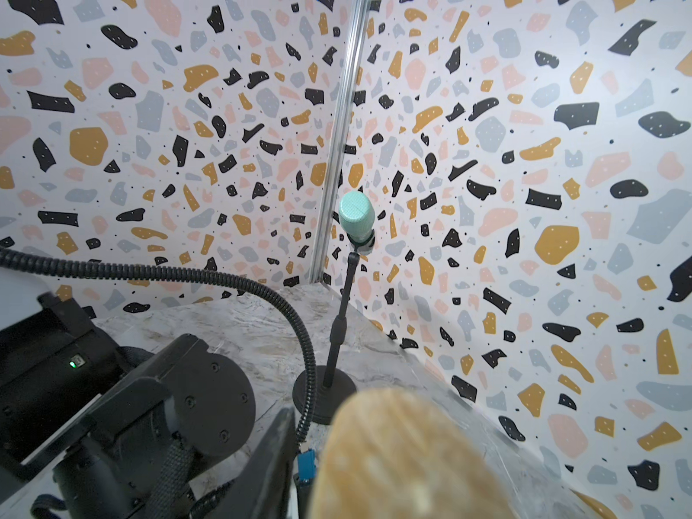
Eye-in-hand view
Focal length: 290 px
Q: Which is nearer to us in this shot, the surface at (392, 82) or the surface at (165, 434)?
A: The surface at (165, 434) is the nearer one.
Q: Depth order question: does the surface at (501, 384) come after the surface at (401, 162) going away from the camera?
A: No
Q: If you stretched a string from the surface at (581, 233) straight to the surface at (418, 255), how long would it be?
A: The distance is about 301 mm.
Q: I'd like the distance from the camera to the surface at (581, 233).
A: 447 mm or so.
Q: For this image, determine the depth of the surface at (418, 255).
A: Maybe 673 mm.
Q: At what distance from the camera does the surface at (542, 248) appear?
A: Its depth is about 487 mm.
